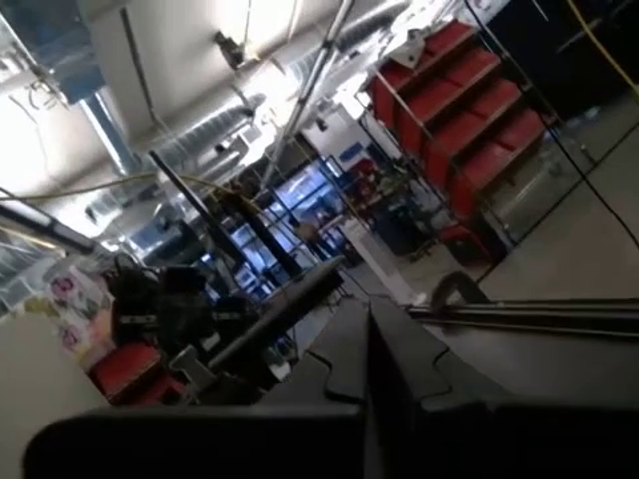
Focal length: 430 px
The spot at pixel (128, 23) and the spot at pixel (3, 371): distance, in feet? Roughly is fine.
They're about 11 ft apart.
